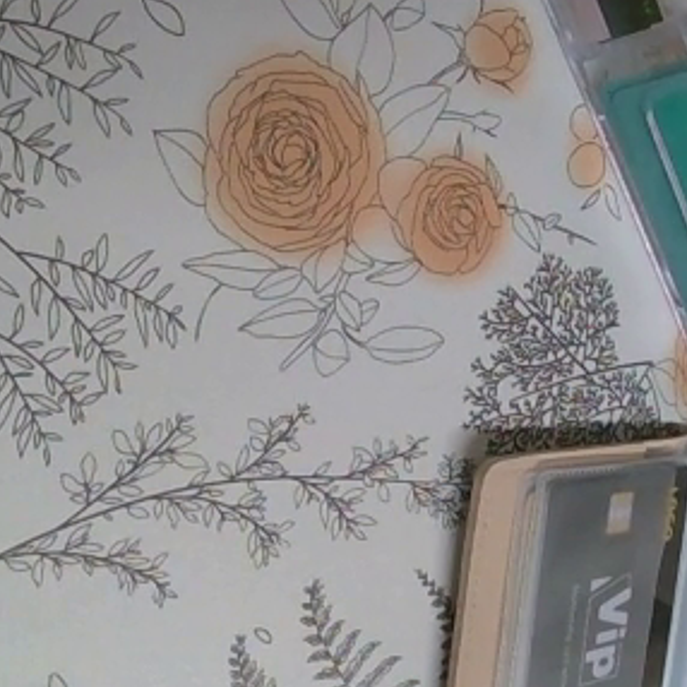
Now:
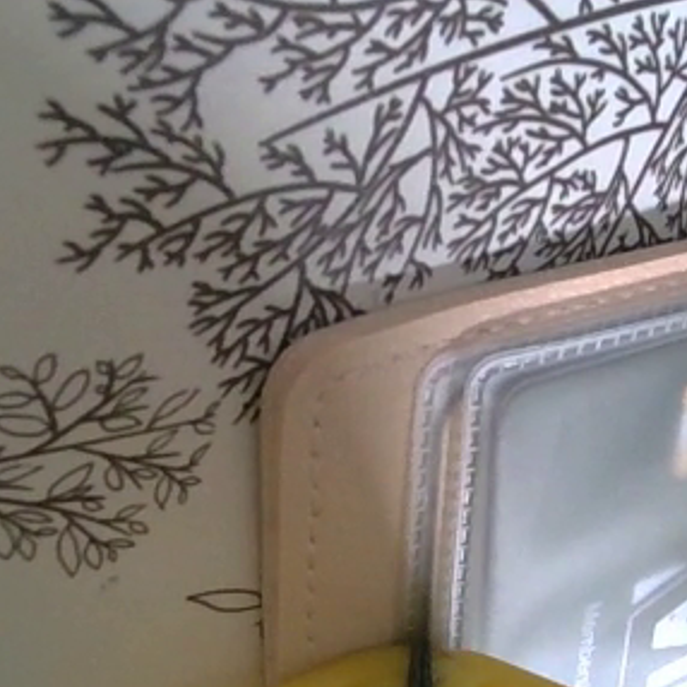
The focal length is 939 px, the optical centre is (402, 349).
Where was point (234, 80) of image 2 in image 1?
[506, 384]
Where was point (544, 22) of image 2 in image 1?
[585, 373]
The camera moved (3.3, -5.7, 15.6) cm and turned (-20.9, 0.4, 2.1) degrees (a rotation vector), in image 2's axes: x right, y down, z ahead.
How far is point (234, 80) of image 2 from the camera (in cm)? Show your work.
In image 1: (506, 384)
Lens distortion: small
With the camera's turn undone = (506, 384) rotated by (20.9, -0.4, -2.1) degrees = (500, 26)
Shift in x = 500 - 234 = 266 px
Pixels from centre = 500 - 402 = 98 px
Depth = (focal length * move right - pixels from centre * move ahead) / shift = (939 * 3.3 - 98 * 15.6) / 266 = (3098.7 - 1528.8) / 266 = 1569.9 / 266 = 5.9 cm
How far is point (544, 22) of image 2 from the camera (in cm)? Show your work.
In image 1: (585, 373)
Lens distortion: small
With the camera's turn undone = (585, 373) rotated by (20.9, -0.4, -2.1) degrees = (583, 11)
Shift in x = 583 - 544 = 39 px
Pixels from centre = 583 - 402 = 181 px
Depth = (focal length * move right - pixels from centre * move ahead) / shift = (939 * 3.3 - 181 * 15.6) / 39 = (3098.7 - 2823.6) / 39 = 275.1 / 39 = 7.1 cm
